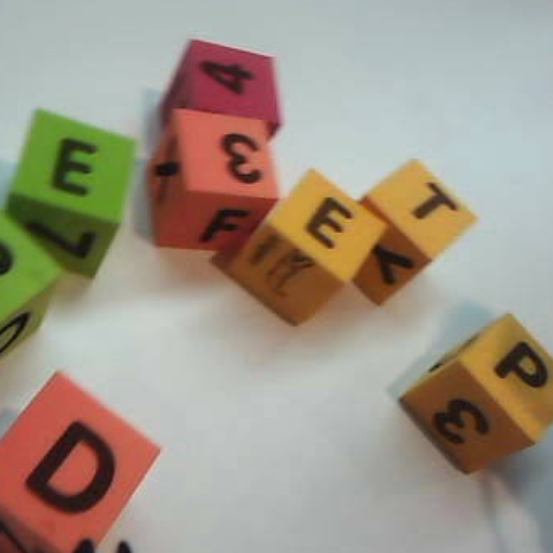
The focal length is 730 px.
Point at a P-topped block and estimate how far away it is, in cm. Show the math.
Pixel: (485, 403)
Edge pixels: (440, 445), (544, 348)
Size in pixels = √((544 - 440)² + (445 - 348)²) = 142 px
Real size ≈ 7.0 cm
Distance from the camera = focal length × real size / size in pixels = 730 × 7.0 / 142 = 36.0 cm
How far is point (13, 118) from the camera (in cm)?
39.6
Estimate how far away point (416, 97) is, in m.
0.531
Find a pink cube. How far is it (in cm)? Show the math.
Pixel: (219, 80)
Edge pixels: (171, 79), (275, 90)
Size in pixels = √((275 - 171)² + (90 - 79)²) = 105 px
Real size ≈ 5.8 cm
Distance from the camera = focal length × real size / size in pixels = 730 × 5.8 / 105 = 40.3 cm
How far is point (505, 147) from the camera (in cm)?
53.6
